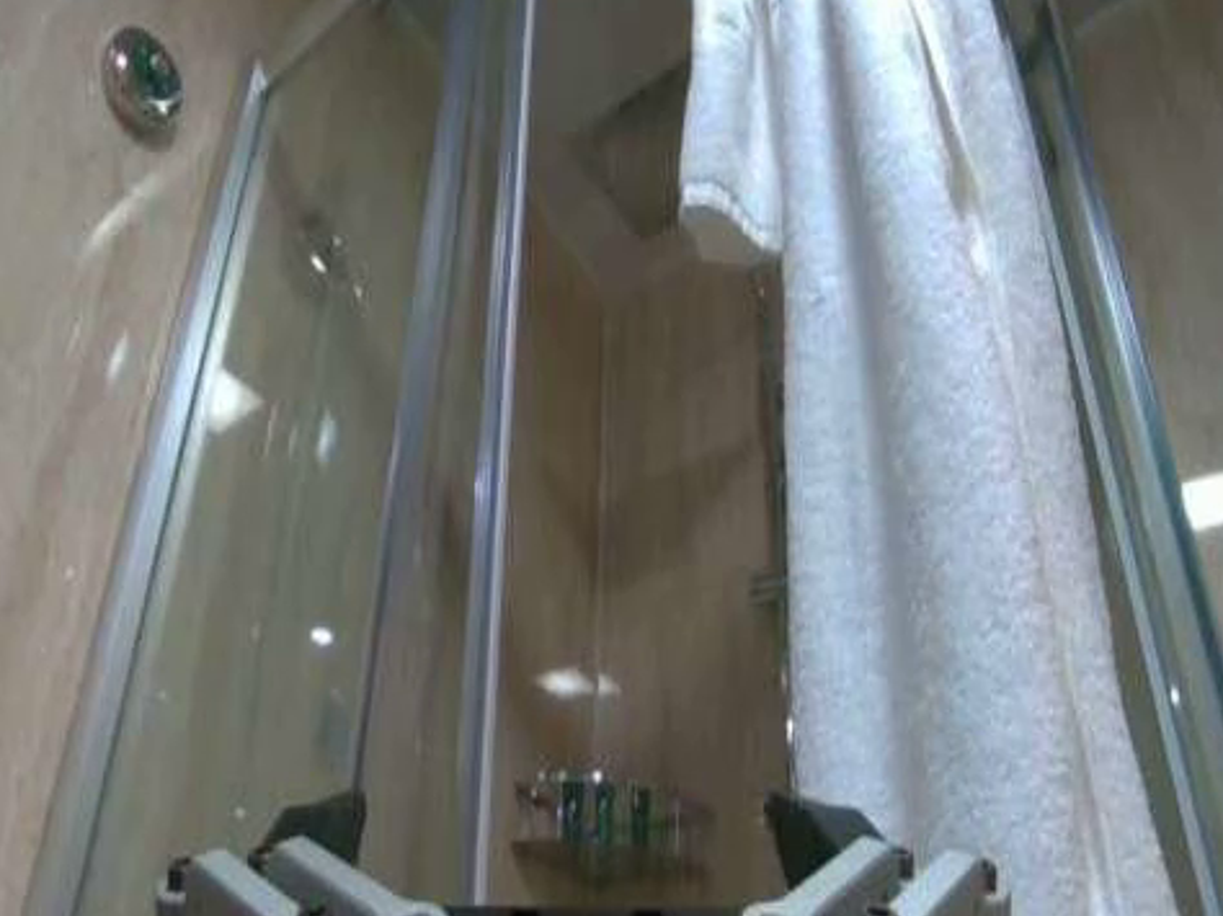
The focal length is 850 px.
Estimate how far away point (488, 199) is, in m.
0.711
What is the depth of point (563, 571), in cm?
148.9
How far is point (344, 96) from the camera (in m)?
1.211
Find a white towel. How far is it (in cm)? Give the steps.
Position in the image: (857, 148)
Opposite edges: (790, 557), (1088, 496)
Size in the image = √((1088 - 790)² + (557 - 496)²) = 304 px
Real size ≈ 15.9 cm
Depth = focal length · real size / size in the image = 850 · 15.9 / 304 = 44.5 cm
